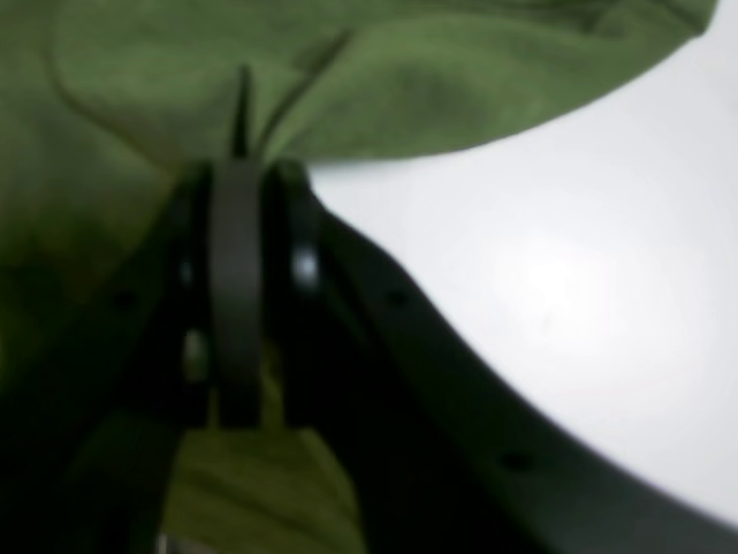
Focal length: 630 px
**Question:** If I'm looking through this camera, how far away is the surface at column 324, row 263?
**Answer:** roughly 3.6 in

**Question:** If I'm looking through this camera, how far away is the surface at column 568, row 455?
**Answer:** roughly 2.5 in

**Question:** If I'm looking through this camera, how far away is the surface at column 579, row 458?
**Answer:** roughly 2.5 in

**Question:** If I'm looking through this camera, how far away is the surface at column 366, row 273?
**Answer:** roughly 3.4 in

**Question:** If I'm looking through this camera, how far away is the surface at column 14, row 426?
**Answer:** roughly 2.3 in

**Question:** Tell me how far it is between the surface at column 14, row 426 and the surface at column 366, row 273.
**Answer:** roughly 1.8 in

